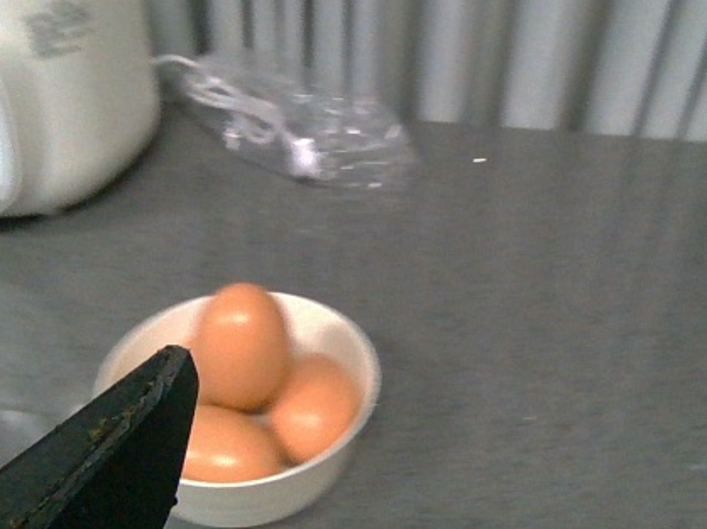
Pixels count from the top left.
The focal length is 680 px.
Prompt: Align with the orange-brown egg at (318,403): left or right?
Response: Left

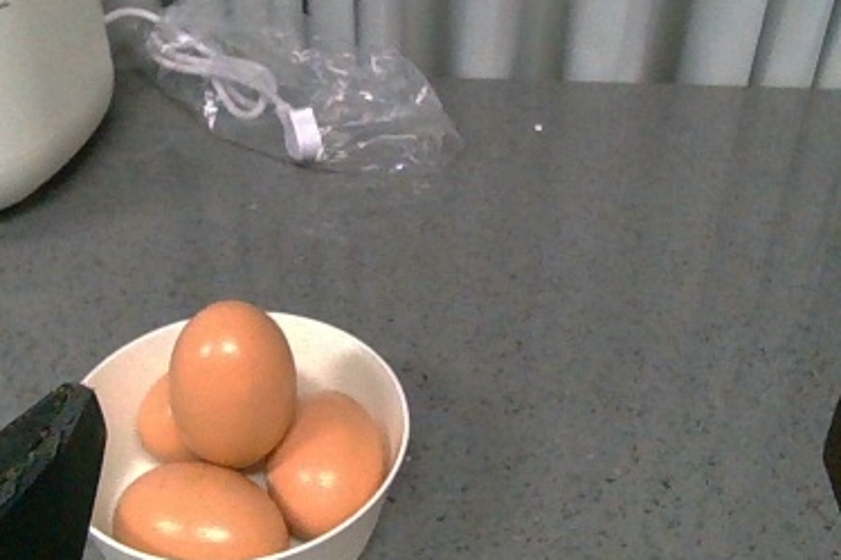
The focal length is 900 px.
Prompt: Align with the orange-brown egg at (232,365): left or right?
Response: Left

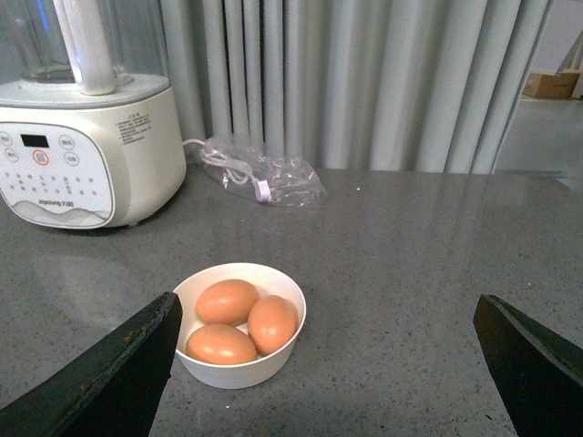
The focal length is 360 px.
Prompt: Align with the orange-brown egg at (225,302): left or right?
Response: Left

